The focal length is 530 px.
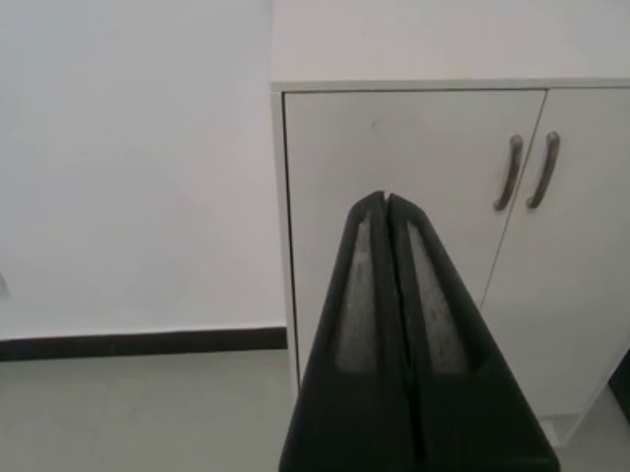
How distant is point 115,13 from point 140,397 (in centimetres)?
70.3

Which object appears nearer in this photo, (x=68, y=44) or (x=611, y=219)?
(x=611, y=219)

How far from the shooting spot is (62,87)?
2.367 ft

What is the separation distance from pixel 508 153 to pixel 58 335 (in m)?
0.925

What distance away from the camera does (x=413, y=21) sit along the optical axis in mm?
535

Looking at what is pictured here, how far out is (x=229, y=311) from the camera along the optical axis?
1.040m

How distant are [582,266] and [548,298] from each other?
0.202ft

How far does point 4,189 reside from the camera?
82.7cm

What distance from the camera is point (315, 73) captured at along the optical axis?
0.440 meters

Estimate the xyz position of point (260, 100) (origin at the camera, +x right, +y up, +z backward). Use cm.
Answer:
(-7.5, 18.6, -73.7)

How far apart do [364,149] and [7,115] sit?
21.32 inches

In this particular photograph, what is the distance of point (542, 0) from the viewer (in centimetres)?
59.3

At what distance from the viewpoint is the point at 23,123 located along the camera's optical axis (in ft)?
2.469

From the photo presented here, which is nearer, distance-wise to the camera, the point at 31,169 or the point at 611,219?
the point at 611,219

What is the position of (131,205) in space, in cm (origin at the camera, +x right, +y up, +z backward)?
(-28.8, 4.9, -85.5)

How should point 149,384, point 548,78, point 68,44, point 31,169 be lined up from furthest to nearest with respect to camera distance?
point 149,384 > point 31,169 > point 68,44 > point 548,78

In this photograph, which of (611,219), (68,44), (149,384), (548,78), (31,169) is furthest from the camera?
(149,384)

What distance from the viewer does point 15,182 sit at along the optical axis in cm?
81.9

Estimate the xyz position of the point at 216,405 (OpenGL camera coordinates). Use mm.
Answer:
(-187, -323, -1031)

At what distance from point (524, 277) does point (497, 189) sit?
0.497 feet

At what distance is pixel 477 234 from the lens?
565mm

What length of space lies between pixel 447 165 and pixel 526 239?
0.149 m

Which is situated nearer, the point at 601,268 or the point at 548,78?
the point at 548,78
